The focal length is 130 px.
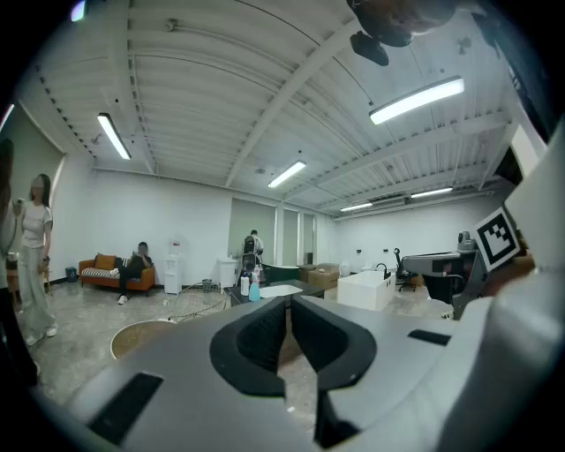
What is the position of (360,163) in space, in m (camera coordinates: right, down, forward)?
(1.479, -1.207, 2.216)

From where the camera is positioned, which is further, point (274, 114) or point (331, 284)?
point (331, 284)

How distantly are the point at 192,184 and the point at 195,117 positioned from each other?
1988 millimetres

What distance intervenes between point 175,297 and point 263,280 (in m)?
2.278

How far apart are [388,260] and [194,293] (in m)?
6.011

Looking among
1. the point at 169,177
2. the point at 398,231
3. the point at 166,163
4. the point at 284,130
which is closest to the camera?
the point at 284,130

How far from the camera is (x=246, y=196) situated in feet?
12.509

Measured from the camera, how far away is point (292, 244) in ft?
15.409

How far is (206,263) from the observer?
297.6cm

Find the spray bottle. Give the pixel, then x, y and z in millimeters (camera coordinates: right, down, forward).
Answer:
(254, 291), at (-200, 453, 857)

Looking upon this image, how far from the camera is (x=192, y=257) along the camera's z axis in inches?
110.30

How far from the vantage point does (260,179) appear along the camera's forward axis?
3316 mm

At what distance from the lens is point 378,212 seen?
14.106 ft

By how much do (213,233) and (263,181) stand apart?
188.9 cm

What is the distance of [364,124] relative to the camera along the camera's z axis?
57.22 inches

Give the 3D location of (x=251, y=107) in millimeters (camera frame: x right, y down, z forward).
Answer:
(-408, -1505, 1323)

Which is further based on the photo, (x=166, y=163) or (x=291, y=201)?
(x=291, y=201)

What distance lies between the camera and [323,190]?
3.737 meters
